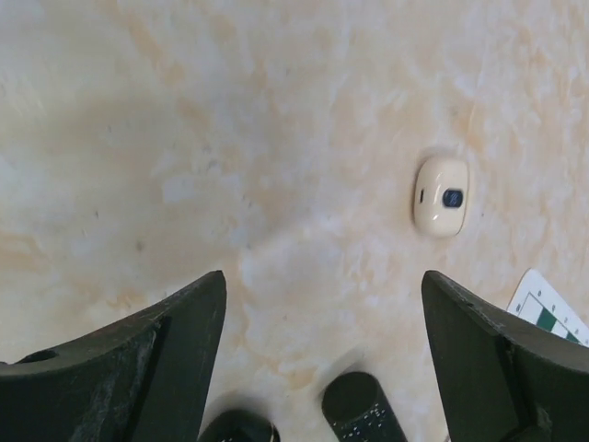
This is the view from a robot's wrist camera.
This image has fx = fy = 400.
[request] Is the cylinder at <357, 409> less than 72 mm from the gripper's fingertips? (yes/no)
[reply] No.
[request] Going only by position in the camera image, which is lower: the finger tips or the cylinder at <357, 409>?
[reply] The cylinder at <357, 409>.
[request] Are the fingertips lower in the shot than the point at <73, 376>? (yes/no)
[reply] No.
